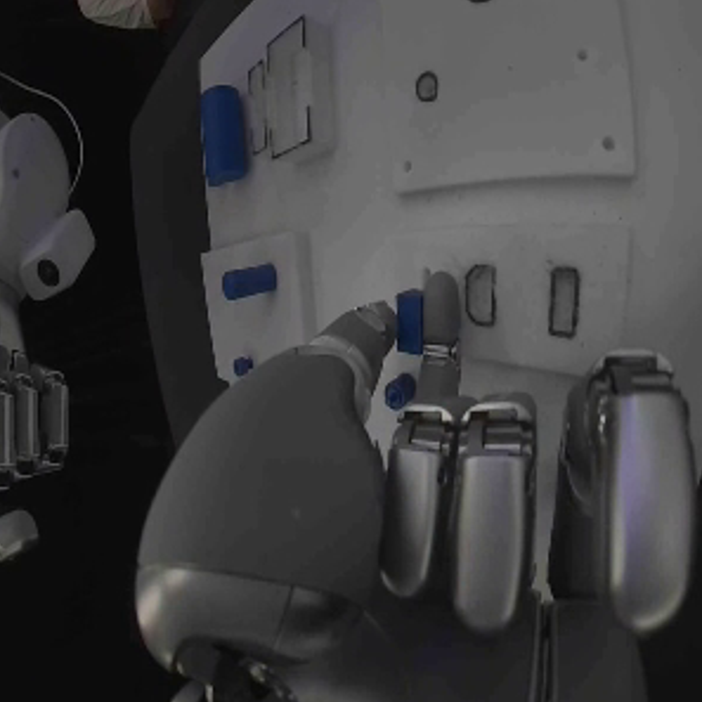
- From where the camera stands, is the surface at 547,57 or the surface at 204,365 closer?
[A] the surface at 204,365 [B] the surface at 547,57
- B
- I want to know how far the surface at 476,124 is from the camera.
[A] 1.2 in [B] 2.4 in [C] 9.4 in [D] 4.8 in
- D
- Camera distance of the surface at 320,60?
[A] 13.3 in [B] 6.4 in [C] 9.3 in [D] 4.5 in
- B
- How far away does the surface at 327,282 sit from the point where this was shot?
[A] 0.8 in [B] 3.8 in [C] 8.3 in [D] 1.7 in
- C
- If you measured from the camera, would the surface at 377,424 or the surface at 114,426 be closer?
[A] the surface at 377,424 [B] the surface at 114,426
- A
